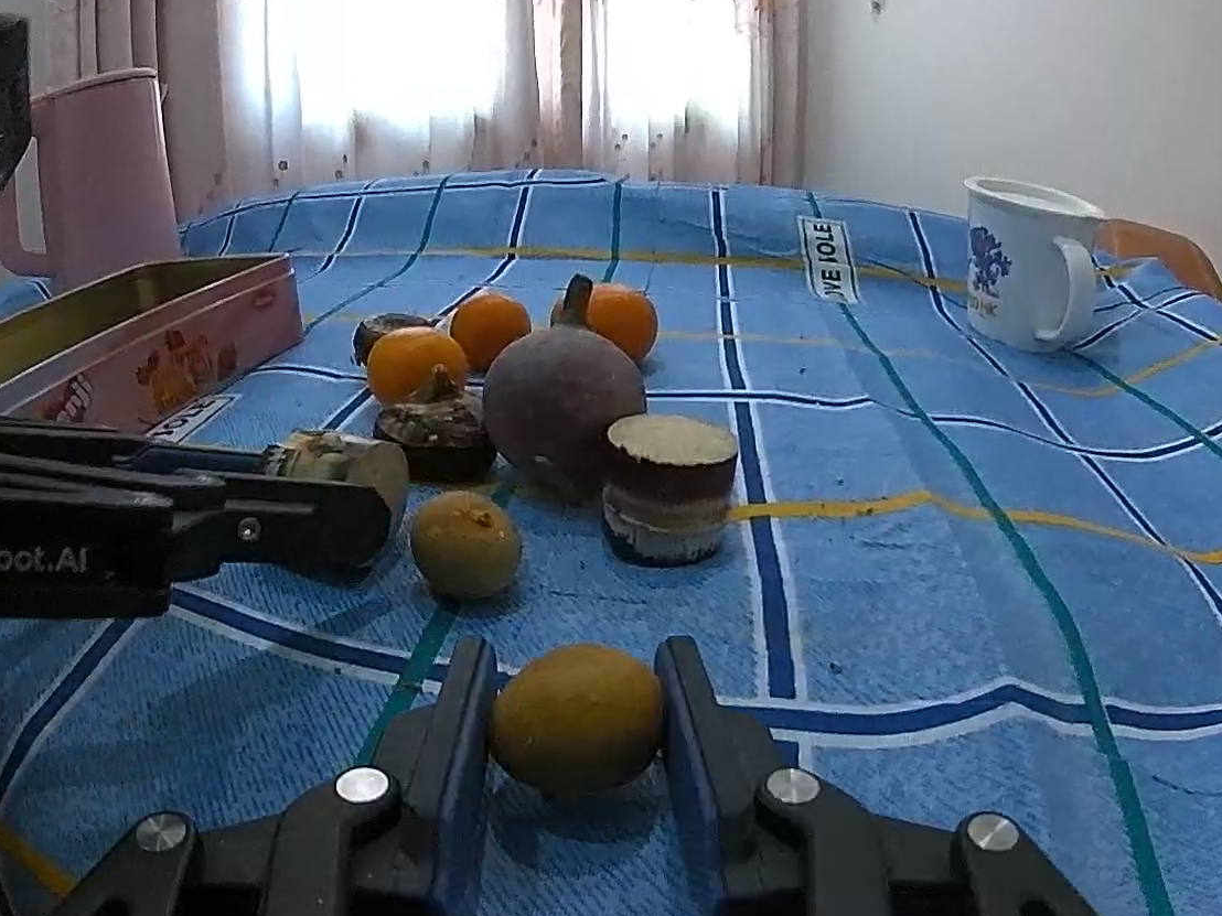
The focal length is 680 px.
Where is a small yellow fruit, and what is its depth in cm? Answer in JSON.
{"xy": [465, 546], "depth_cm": 15.1}
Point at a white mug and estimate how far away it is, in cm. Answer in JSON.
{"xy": [1030, 237], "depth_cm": 30.9}
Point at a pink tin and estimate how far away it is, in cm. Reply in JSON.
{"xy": [141, 341], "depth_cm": 24.1}
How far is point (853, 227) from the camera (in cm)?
44.2
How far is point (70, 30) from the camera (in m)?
0.683
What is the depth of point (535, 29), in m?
1.315
